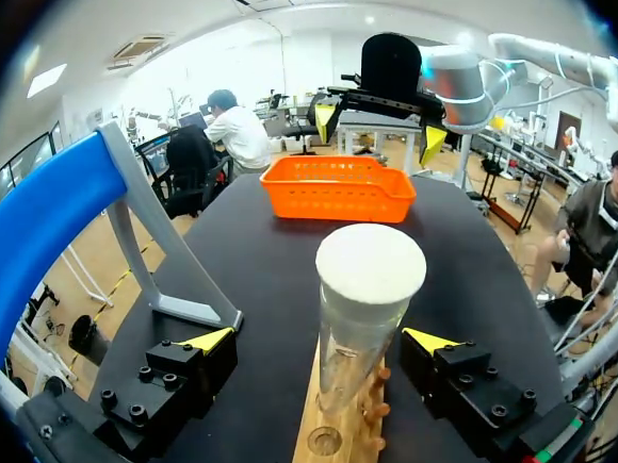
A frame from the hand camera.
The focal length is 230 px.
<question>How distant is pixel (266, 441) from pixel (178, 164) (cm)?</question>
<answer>136.4 cm</answer>
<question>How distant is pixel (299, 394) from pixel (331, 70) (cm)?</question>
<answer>533.0 cm</answer>
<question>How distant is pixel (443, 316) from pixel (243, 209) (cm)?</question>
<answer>45.9 cm</answer>
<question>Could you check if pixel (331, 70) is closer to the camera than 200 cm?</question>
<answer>Nope</answer>
